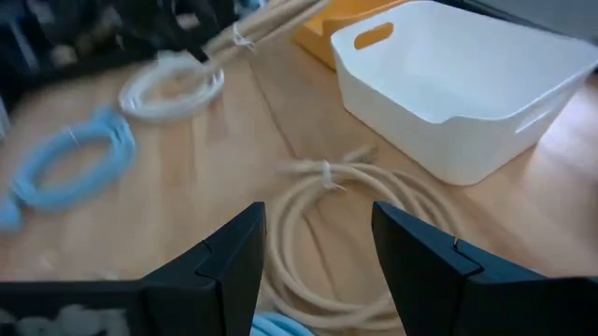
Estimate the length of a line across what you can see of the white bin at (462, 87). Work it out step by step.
True size ≈ 19.5 cm
Edge pixels: (337, 65), (551, 121)
Apparent size = √((551 − 337)² + (121 − 65)²) = 221 px
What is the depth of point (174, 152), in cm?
35.2
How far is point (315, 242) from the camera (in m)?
0.25
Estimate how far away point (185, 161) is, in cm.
33.9
